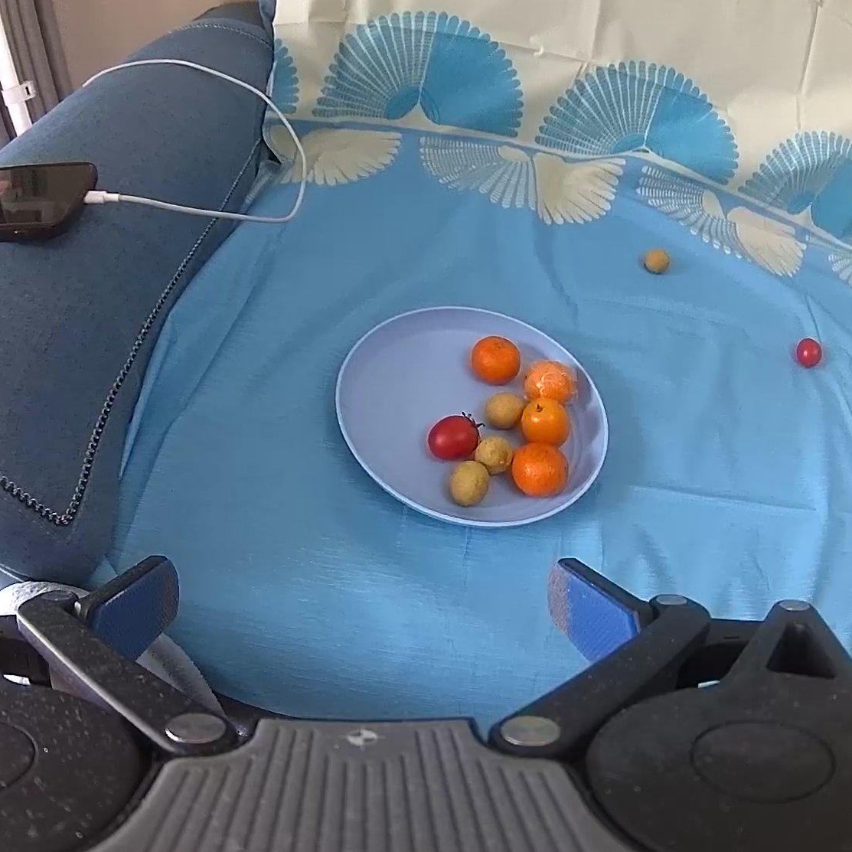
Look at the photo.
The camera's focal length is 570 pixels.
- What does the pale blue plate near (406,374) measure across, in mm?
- Probably around 199 millimeters.
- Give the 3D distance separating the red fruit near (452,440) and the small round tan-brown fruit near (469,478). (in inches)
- Somewhere around 1.2 inches.
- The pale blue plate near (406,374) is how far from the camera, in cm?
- Roughly 43.3 centimeters.
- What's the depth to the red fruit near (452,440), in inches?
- The depth is 14.9 inches.
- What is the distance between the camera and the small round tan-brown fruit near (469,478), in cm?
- About 36.1 centimeters.
